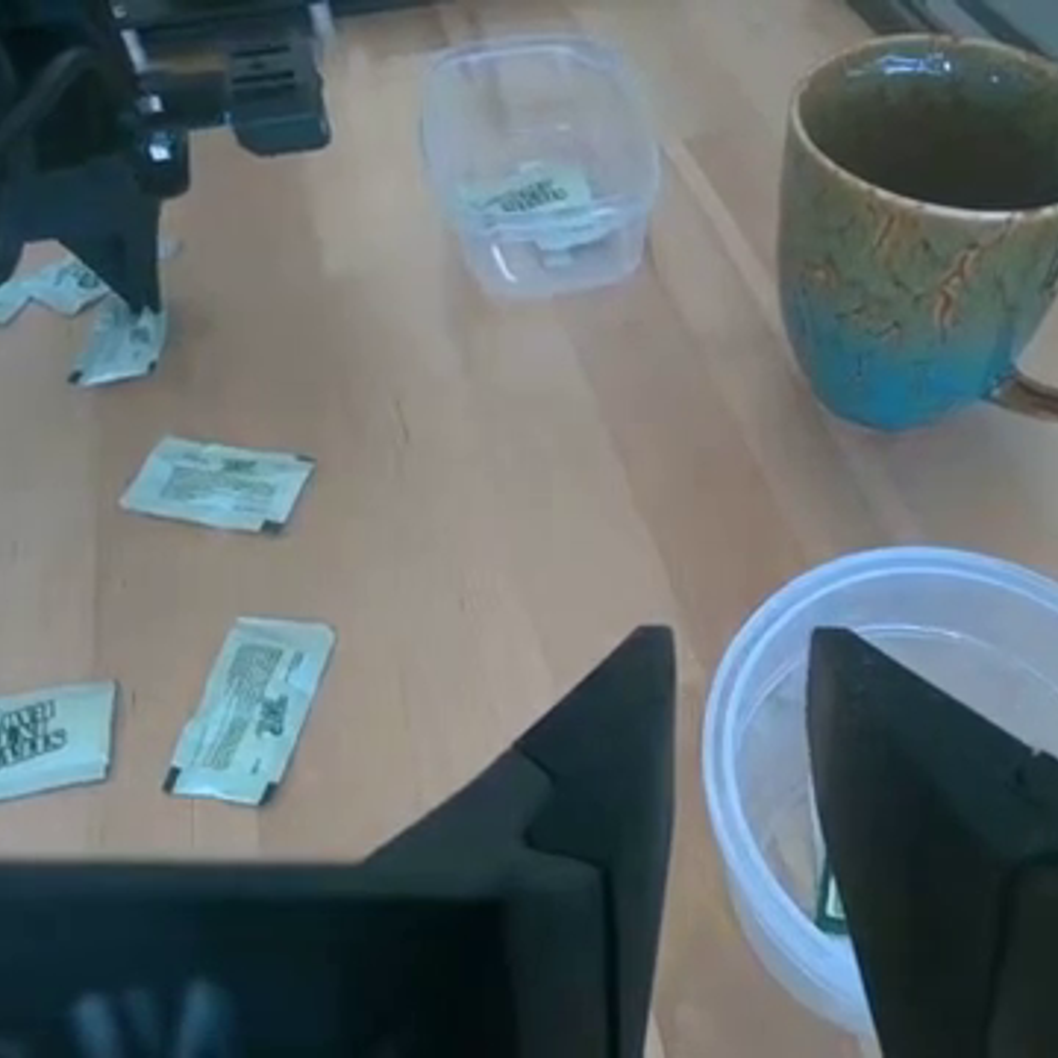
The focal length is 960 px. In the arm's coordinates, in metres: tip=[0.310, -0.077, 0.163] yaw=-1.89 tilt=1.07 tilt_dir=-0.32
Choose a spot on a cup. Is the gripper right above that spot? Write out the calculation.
Cup: at (1056, 659)
Spot straight below the gripper: (685, 1045)
Gap right in the picture ≈ 0.088 m
Gap up in the picture ≈ 0.068 m
Picture right, in the arm's axes = (cos(yaw), sin(yaw)) = (cos(-1.89), sin(-1.89)) = (-0.314, -0.949)
Picture up, in the arm's axes = (-sin(yaw), cos(yaw)) = (0.949, -0.314)
Move = gap right * picture right + gap up * picture up = 0.088 * (-0.314, -0.949) + 0.068 * (0.949, -0.314) = (0.037, -0.105) m
Target = tip + move = (0.310, -0.077) + (0.037, -0.105) = (0.347, -0.182) m
Distance to move = sqrt(0.037^2 + (-0.105)^2) = 0.111 m
Lined up (within 0.02 m)? 0.111 >= 0.02, so no
